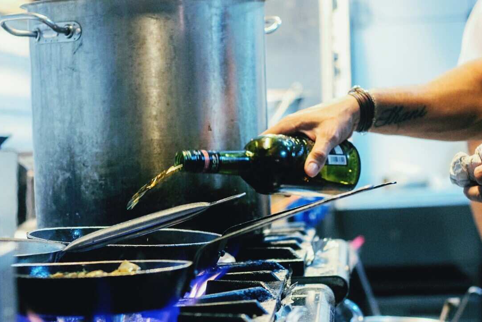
Query: quick check: the black frying pan at [130, 285] or the white crumpled cloth at [477, 159] closer to cam? Tell me briefly.
Result: Closer: the black frying pan
Query: Please tell me the depth of the green wine bottle at [279, 165] as seen from the camera. Tell me briefly.
Result: Estimated at 1.33 m.
Query: What distance separates the beaded bracelet at [363, 108] from the camera? Answer in a sentence.
Result: The beaded bracelet at [363, 108] sits about 1.52 m away.
Query: What is the Euclidean distance between the white crumpled cloth at [477, 159] and the spot at pixel [207, 106]? Answer in a sentence.
Result: I get 0.41 m.
Query: Tell me the distance from the viewpoint to the spot at pixel [108, 36]. Tell me briefly.
Result: Estimated at 1.30 m.
